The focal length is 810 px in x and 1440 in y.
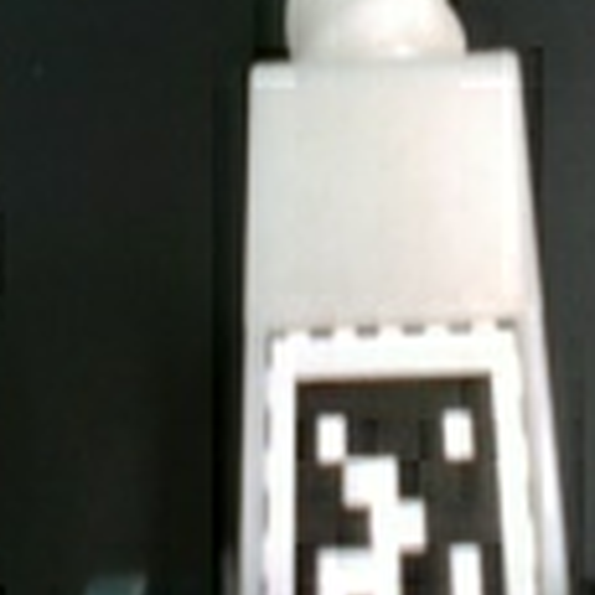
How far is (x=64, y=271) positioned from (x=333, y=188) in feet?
0.187

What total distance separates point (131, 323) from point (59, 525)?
0.059 ft

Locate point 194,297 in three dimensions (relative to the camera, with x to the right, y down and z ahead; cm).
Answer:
(-1.5, 0.0, 11.8)

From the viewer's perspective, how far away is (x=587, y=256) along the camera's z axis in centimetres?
11.6

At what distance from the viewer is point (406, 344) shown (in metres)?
0.074

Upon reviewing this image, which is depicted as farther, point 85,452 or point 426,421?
point 85,452

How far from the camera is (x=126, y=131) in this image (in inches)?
4.98

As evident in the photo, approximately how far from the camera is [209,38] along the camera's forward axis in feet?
0.427

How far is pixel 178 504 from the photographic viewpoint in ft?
0.362

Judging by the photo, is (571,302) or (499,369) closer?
(499,369)

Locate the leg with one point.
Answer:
(400, 214)

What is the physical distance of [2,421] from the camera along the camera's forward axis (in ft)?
0.378

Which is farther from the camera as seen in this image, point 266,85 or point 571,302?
point 571,302

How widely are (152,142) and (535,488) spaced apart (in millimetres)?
74

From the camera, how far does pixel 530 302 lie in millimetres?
74

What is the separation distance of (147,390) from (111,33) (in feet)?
0.119

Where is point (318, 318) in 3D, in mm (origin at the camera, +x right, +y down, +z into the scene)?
(2, 1, 75)

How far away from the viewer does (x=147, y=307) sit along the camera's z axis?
118 millimetres
